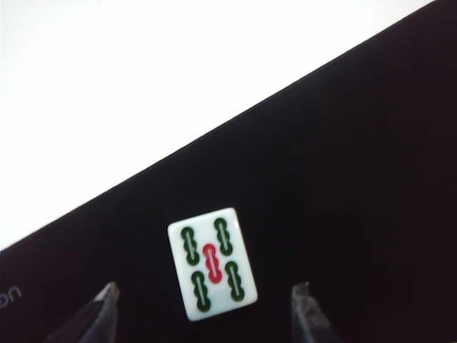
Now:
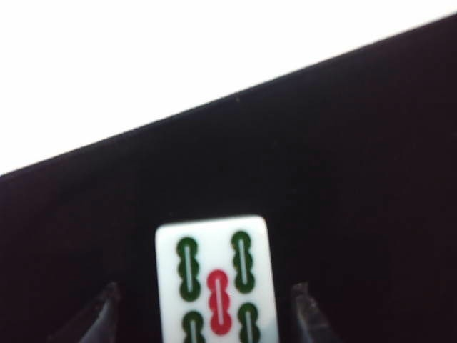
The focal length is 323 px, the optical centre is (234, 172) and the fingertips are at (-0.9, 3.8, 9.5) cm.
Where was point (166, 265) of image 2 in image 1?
[176, 246]
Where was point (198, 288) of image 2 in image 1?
[197, 256]
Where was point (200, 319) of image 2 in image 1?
[202, 275]
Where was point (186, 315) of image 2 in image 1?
[192, 274]
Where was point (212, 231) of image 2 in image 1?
[201, 221]
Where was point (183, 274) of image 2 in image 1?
[187, 249]
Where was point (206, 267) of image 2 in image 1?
[200, 243]
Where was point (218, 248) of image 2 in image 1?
[207, 230]
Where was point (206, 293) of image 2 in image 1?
[203, 259]
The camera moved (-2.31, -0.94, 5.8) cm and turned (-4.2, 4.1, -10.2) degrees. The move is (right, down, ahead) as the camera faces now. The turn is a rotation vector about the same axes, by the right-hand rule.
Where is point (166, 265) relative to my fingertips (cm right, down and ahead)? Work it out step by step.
Match in image 1: (176, 246)
Lens distortion: small
Corrected for the turn = (176, 246) rotated by (4.2, -4.1, 10.2) degrees = (143, 209)
Shift in y = 209 - 265 = -56 px
Pixels from centre = 209 - 172 = 37 px
Depth = (focal length * move down - pixels from centre * move ahead) / shift = (323 * (-0.94) - 37 * 5.8) / (-56) = (-303.62 - 214.6) / (-56) = -518.22 / (-56) = 9.3 cm
Right of the camera = (x - centre x) * depth / focal length = (166 - 234) * 9.3 / 323 = -2.0 cm
Down from the camera = (y - centre y) * depth / focal length = (265 - 172) * 9.3 / 323 = 2.7 cm
From the fingertips = (right, down, depth) - fingertips = (-2.0, 2.7, 9.3) - (-0.9, 3.8, 9.5) = (-1.1, -1.1, -0.2) cm
Is that point where the fingertips would close? maybe
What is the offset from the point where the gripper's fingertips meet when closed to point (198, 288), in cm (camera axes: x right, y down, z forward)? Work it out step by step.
Match in image 1: (197, 256)
Lens distortion: small
Corrected for the turn = (197, 256) rotated by (4.2, -4.1, 10.2) degrees = (162, 222)
Shift in y = 222 - 288 = -66 px
Pixels from centre = 222 - 172 = 50 px
Depth = (focal length * move down - pixels from centre * move ahead) / shift = (323 * (-0.94) - 50 * 5.8) / (-66) = (-303.62 - 290) / (-66) = -593.62 / (-66) = 9.0 cm
Right of the camera = (x - centre x) * depth / focal length = (198 - 234) * 9.0 / 323 = -1.0 cm
Down from the camera = (y - centre y) * depth / focal length = (288 - 172) * 9.0 / 323 = 3.2 cm
From the fingertips = (right, down, depth) - fingertips = (-1.0, 3.2, 9.0) - (-0.9, 3.8, 9.5) = (-0.1, -0.6, -0.5) cm
Is that point where the fingertips would close? yes
